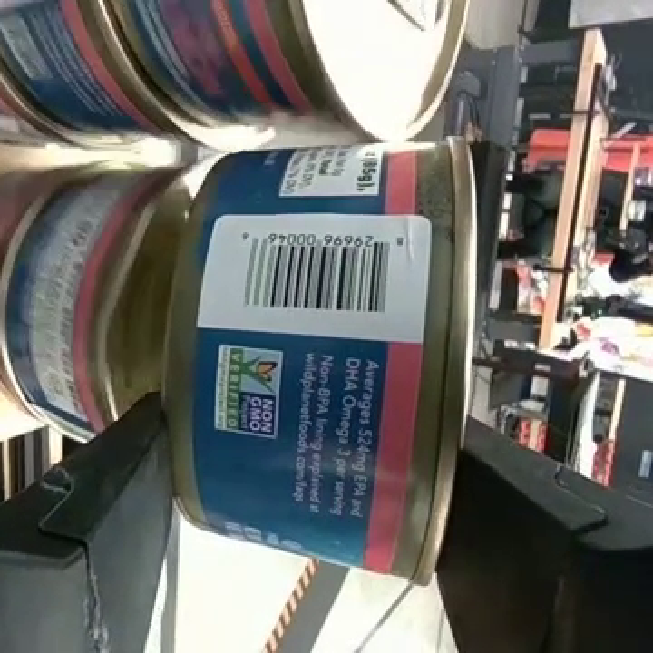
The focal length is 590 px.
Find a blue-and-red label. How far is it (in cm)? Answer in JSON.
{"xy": [321, 345], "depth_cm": 8.6}
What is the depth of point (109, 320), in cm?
12.4
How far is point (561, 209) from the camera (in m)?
2.308
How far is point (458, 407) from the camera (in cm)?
8.1
